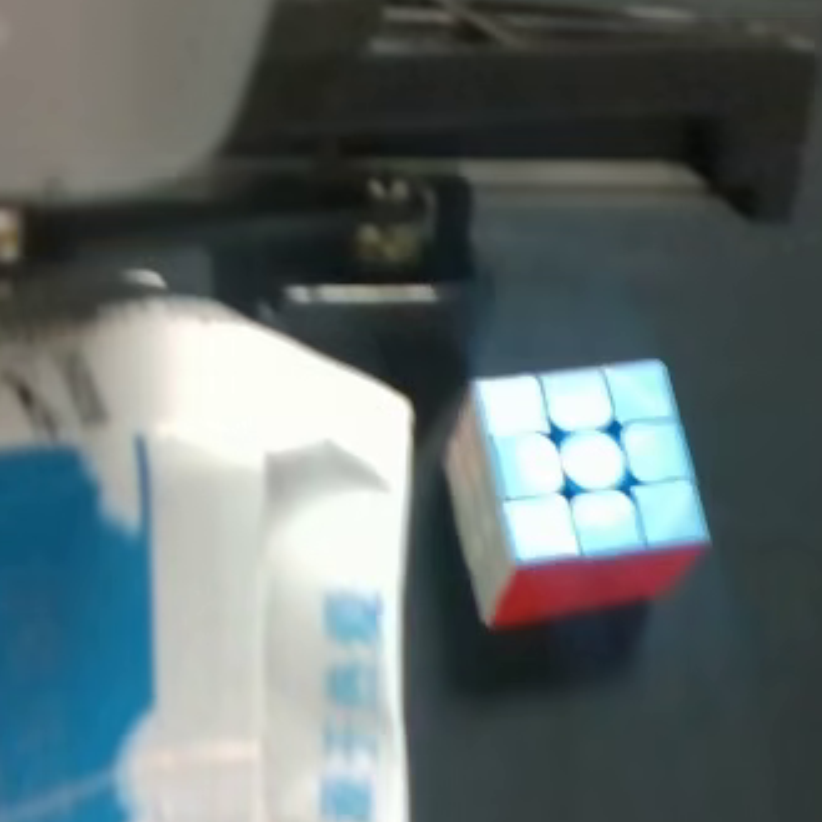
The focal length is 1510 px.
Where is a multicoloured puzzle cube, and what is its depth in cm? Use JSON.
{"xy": [576, 499], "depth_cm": 41.3}
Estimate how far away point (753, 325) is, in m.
0.517
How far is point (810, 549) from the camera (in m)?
0.497
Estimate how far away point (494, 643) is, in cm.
46.2
